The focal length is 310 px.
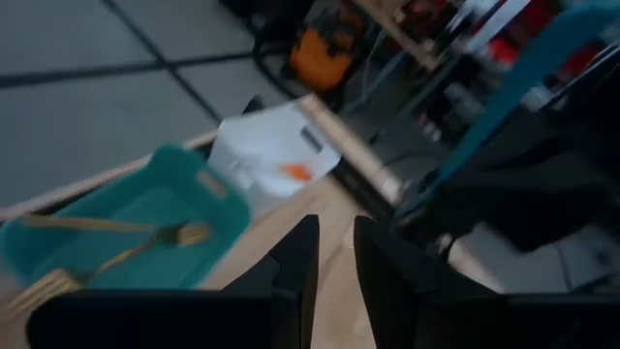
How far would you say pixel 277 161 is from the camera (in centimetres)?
57.4

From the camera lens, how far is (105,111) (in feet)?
4.62

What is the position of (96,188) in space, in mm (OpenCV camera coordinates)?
(-253, 13, 364)

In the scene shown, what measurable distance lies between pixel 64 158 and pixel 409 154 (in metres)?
2.51

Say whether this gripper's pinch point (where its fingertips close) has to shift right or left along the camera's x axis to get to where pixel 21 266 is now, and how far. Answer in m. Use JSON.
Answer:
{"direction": "left", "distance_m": 0.257}

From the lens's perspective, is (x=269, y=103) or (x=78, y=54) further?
(x=269, y=103)

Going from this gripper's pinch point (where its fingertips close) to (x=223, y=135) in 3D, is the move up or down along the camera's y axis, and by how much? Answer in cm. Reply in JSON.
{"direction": "up", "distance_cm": 7.7}

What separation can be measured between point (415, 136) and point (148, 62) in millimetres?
2343

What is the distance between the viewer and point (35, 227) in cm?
27.1

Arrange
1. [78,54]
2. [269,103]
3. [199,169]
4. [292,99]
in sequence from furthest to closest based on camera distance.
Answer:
[292,99] > [269,103] > [78,54] > [199,169]

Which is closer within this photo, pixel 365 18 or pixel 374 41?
pixel 365 18

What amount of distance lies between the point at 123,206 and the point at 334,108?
2.37 m

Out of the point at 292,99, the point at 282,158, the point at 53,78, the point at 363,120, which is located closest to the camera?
the point at 282,158

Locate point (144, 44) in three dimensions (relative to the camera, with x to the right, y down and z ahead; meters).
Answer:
(-0.995, -0.792, 1.848)

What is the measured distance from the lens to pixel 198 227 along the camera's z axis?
1.352 feet

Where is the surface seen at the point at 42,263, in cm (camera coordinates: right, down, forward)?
(-25.7, 8.2, 29.5)

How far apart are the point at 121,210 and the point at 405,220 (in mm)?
497

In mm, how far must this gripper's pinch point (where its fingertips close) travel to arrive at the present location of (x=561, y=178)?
117

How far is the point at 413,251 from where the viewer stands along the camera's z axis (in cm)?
7.6

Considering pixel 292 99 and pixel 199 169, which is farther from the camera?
pixel 292 99

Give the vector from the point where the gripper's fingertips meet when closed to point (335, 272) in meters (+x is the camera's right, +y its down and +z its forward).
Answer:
(0.028, 0.134, 0.393)

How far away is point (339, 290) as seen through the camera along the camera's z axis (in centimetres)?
48.5

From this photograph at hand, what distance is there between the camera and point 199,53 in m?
2.10

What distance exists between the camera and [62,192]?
34.4cm

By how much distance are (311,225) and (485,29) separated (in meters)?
2.40

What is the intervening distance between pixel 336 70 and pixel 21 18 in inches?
73.66

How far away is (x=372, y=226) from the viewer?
0.09 metres
